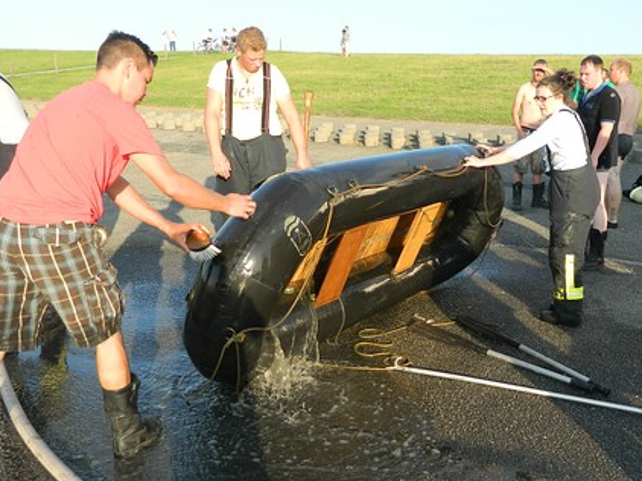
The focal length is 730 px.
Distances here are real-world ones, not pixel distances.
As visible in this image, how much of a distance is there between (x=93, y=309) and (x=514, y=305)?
3.63 m

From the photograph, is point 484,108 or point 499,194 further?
point 484,108

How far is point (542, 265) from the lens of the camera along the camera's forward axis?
6.94 metres

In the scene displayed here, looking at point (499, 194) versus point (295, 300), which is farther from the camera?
point (499, 194)

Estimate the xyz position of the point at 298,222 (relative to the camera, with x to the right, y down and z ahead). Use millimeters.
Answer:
(-118, -95, 4012)

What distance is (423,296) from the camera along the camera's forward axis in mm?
6067

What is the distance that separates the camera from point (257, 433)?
12.6ft

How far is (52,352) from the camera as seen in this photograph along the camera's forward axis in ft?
16.1

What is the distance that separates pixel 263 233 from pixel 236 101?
2.03m

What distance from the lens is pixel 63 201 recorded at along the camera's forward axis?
3242mm

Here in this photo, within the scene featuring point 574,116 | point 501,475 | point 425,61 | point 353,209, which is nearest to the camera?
point 501,475

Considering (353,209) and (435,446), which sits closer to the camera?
(435,446)

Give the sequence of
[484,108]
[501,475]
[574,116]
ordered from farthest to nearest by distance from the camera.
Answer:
1. [484,108]
2. [574,116]
3. [501,475]

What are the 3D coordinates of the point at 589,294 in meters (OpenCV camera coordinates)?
(2.28, 0.46, 6.01)

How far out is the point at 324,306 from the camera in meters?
4.70

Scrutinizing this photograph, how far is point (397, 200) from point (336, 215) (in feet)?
1.91

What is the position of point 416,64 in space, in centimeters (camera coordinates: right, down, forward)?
(507, -932, 3859)

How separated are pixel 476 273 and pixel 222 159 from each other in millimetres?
2653

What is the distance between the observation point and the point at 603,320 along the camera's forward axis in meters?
5.41

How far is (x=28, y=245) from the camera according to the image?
3.21m

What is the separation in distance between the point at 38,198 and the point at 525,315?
3.76 m

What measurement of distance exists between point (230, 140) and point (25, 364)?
7.18ft

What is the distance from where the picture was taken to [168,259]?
284 inches
